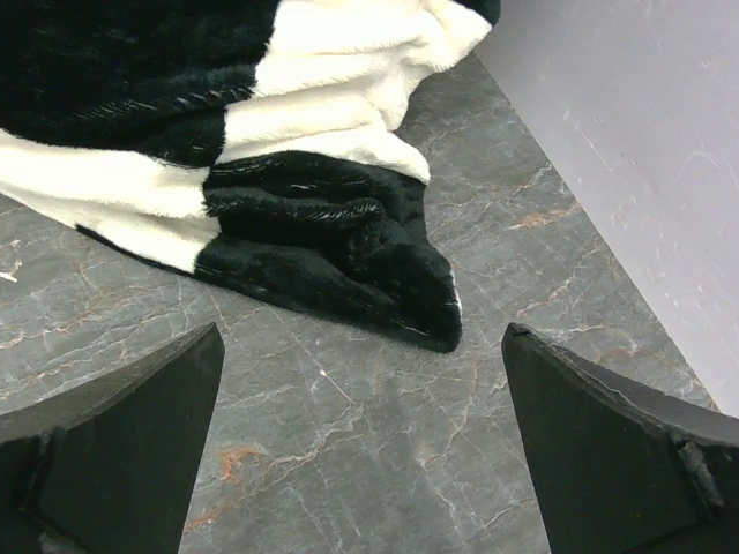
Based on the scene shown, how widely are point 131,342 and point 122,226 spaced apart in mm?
56

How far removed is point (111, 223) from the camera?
23.8 cm

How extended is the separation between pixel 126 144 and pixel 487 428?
20.2 centimetres

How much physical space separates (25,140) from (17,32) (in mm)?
43

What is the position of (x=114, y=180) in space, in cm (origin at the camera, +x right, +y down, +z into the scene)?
(-10.7, -4.1, 20.9)

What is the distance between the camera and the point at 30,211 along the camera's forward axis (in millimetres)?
253

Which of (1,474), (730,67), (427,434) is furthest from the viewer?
(730,67)

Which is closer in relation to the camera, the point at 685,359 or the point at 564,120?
the point at 685,359

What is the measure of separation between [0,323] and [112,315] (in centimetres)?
4.5

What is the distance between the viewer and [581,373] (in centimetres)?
10.4

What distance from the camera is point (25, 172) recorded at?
0.698 ft

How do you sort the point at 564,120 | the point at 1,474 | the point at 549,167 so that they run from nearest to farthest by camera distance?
the point at 1,474 → the point at 549,167 → the point at 564,120

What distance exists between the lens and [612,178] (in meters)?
0.36

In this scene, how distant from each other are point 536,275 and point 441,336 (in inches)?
3.68

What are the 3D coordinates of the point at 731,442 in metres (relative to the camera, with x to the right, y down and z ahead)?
(0.047, 0.021, 0.064)

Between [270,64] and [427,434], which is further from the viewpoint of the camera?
[427,434]

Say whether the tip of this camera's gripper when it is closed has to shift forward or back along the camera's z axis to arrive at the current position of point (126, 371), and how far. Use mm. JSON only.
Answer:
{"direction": "back", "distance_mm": 43}

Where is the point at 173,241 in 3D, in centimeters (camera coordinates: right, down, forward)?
(-9.4, -1.7, 23.8)

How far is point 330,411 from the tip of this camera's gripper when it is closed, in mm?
88

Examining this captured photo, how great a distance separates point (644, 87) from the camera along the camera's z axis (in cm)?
33.8

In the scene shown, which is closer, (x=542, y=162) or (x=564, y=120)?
(x=542, y=162)

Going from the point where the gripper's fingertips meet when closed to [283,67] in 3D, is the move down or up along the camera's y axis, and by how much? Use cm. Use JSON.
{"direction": "up", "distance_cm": 10.4}

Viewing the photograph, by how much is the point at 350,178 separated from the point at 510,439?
0.15 m

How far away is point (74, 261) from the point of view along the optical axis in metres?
0.24

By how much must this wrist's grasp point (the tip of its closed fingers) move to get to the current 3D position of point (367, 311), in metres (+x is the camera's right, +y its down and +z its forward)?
(0.002, 0.000, 0.097)

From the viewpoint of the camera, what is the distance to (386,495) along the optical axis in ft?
0.68

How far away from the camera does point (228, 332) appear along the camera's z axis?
23.7cm
